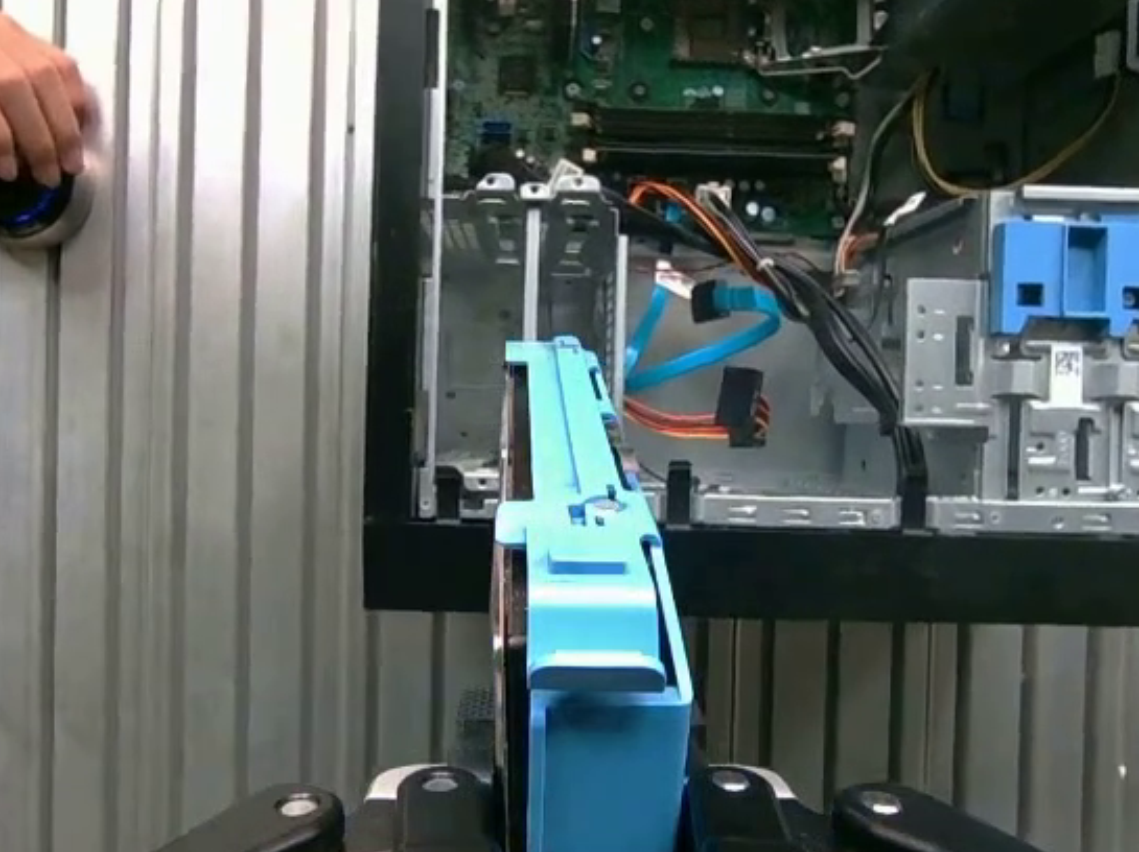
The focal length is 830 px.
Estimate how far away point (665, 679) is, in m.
0.105
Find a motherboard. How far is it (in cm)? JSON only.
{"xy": [682, 42], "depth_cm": 48.0}
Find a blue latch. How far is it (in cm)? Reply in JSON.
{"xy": [1110, 272], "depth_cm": 32.6}
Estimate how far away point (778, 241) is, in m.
0.487
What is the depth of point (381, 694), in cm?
50.1
